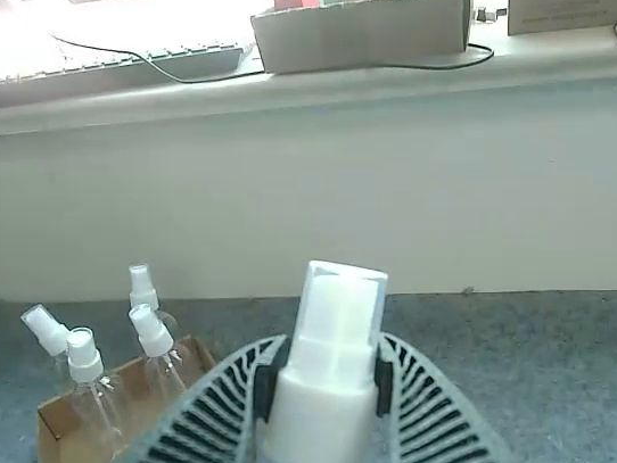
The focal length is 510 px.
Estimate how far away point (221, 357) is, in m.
0.550
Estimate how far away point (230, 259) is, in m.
0.613
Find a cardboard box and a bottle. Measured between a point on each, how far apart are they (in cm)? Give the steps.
Cardboard box: pixel (546, 2), depth ~ 44.2 cm
Bottle: pixel (48, 330), depth ~ 41.6 cm
Gap in the image plane ~ 49.7 cm
Depth gap = 44.2 - 41.6 = 2.6 cm
Total distance = sqrt(gap in the image plane**2 + depth gap**2) = sqrt(49.7**2 + 2.6**2) = 49.8 cm
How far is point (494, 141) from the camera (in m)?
0.486
